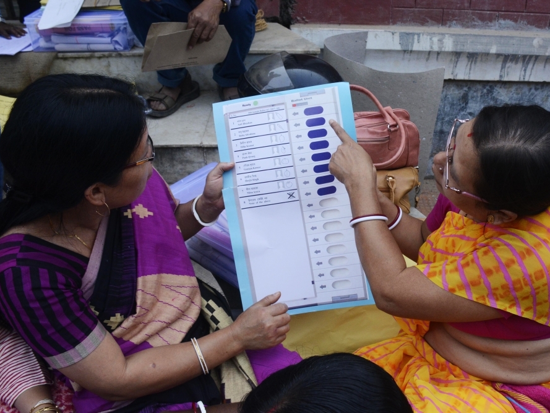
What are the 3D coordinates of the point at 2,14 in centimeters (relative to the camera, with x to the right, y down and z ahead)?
(-243, -171, 423)

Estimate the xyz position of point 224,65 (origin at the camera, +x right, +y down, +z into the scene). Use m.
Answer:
(-0.32, -0.89, 2.97)

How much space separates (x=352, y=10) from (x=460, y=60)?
3.01 ft

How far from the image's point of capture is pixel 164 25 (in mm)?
2284

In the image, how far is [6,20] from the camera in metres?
4.07

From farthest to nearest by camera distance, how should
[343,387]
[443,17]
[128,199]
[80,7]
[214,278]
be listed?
[443,17] > [80,7] > [214,278] > [128,199] > [343,387]

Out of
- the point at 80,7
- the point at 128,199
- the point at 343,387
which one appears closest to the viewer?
the point at 343,387

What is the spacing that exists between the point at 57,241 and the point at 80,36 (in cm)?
228

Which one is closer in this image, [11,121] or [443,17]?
[11,121]

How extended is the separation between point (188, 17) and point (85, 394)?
1.89 metres

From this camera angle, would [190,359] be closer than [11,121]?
No

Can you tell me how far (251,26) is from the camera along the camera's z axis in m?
2.86

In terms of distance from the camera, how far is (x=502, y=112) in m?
1.13

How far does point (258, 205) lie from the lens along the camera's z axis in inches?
60.1

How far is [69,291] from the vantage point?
121 centimetres

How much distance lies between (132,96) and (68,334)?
639mm

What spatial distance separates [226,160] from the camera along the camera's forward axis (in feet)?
5.04

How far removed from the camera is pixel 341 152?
1.41 m

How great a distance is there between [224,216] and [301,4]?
2305mm

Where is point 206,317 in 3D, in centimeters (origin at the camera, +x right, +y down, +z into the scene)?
(-23, 38, 158)

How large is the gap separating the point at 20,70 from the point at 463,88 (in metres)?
3.23

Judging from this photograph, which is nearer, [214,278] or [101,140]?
[101,140]

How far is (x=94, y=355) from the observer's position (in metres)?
1.23
